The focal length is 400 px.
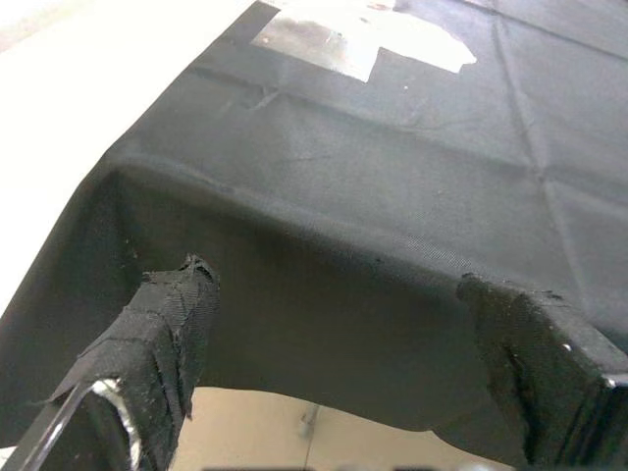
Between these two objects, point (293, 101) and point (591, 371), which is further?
point (293, 101)

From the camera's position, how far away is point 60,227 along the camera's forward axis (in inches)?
5.89

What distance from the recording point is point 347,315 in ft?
0.530

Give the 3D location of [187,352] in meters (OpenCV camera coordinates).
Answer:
(-0.026, 0.023, 0.078)

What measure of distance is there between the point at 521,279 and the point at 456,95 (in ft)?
0.410

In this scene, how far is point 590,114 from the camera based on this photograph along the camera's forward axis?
256mm

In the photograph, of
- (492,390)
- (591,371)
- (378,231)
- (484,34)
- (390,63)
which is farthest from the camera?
(484,34)

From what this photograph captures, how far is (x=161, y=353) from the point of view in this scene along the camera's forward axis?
0.222ft

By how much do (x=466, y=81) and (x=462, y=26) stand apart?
85 mm

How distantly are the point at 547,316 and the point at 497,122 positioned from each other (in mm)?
177

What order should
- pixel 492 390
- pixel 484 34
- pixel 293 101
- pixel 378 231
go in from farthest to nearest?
pixel 484 34 > pixel 293 101 > pixel 378 231 > pixel 492 390

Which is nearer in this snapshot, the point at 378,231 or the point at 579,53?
the point at 378,231

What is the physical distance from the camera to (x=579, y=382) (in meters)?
0.063

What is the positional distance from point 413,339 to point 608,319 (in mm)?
73

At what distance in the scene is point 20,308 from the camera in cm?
15.2

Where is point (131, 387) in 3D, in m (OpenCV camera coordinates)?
(-0.029, 0.023, 0.060)

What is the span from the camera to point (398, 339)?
165mm

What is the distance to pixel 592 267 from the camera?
165 millimetres

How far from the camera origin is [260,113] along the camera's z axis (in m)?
0.174

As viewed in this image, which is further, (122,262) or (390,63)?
(390,63)

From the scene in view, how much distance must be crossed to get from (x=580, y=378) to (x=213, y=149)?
0.443ft

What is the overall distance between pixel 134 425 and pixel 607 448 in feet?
0.241

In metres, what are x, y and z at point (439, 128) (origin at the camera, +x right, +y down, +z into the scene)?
(0.060, -0.055, 0.202)
